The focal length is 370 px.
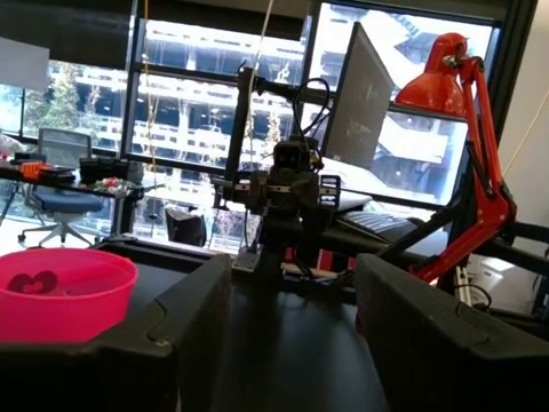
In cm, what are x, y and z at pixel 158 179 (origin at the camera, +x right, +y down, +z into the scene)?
(-112.2, -25.9, 350.2)

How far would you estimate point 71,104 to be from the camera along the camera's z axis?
335.3 cm

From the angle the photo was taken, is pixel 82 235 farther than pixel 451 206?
Yes

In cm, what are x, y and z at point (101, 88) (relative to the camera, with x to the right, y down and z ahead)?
(-162.5, -109.8, 335.8)

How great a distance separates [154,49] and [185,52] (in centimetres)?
28.8

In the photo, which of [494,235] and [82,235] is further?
[82,235]

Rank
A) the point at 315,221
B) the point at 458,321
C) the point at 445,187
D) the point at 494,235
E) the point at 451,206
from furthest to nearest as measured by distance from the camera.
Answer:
the point at 445,187, the point at 315,221, the point at 451,206, the point at 494,235, the point at 458,321

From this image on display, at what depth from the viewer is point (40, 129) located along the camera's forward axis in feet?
10.14

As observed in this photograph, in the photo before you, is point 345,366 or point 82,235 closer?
point 345,366

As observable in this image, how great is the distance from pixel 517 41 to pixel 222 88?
2996 millimetres

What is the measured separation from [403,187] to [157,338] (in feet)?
12.06

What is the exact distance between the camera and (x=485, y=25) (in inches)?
130.79

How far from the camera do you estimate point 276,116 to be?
306.6cm

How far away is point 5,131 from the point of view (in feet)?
10.84

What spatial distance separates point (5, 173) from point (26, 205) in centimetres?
144.3

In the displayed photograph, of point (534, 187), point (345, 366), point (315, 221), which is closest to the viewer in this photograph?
point (345, 366)

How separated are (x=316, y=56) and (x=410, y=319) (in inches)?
141.45

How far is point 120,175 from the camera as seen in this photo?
2.19 m

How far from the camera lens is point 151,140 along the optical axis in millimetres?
3458

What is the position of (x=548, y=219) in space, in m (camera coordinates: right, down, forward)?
(2.239, 0.109, 3.172)

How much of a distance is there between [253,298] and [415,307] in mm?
619

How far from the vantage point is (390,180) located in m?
3.52

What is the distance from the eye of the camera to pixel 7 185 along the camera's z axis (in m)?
3.27
